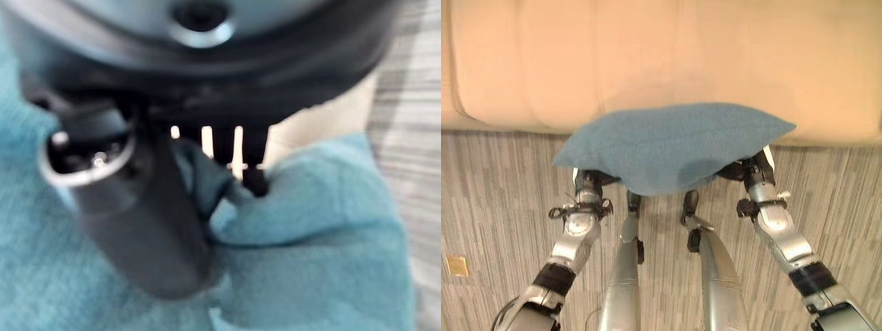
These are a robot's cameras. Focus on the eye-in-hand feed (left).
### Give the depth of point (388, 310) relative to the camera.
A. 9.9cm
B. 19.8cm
A

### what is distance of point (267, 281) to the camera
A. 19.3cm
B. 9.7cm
B

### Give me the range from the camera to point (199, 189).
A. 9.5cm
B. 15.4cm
A

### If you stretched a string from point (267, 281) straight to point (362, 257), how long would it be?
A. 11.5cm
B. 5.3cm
B

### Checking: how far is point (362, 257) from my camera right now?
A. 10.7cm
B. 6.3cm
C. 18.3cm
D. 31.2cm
A

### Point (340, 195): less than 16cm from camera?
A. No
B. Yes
B

